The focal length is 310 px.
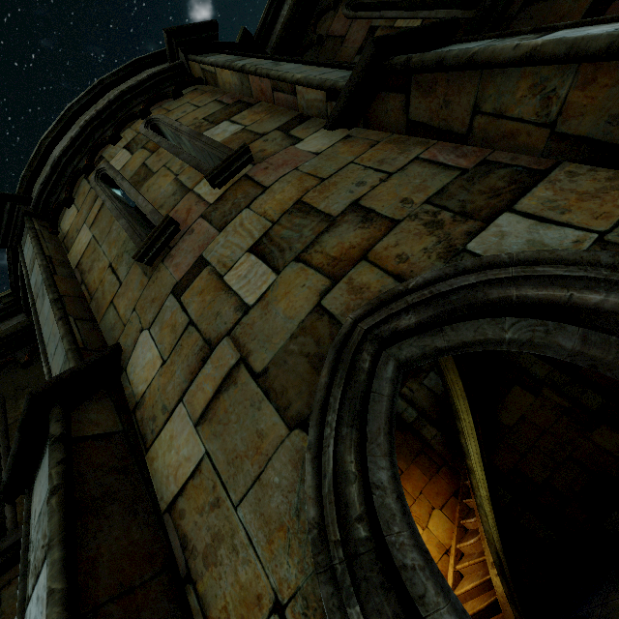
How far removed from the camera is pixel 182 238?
290cm

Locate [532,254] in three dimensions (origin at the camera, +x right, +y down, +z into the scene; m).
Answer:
(0.99, -0.24, 1.38)

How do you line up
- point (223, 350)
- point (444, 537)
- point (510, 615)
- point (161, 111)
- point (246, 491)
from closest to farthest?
point (246, 491), point (223, 350), point (161, 111), point (510, 615), point (444, 537)

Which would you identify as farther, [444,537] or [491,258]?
[444,537]

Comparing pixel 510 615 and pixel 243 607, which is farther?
pixel 510 615

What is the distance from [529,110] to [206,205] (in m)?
2.56

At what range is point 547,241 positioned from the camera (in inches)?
60.2

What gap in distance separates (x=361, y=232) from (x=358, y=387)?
101 cm

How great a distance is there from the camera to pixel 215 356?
2074mm

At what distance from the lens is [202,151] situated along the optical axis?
3678 mm

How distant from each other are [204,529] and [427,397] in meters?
9.39

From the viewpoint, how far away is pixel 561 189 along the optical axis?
174 centimetres

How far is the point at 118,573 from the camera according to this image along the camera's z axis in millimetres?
1604

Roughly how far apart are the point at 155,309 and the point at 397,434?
9109mm

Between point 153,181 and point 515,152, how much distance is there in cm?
356

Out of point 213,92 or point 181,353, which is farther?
point 213,92

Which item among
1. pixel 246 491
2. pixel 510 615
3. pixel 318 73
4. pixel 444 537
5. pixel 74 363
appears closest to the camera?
pixel 246 491

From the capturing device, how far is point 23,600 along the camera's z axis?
1835 millimetres

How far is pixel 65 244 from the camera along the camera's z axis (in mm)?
4449

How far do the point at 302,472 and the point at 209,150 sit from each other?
3431 mm

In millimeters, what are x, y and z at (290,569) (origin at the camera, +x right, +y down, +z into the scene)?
(-83, 1145, 1364)

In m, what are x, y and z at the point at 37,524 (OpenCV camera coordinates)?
(-1.72, 1.36, 1.96)

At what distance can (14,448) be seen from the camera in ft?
7.14
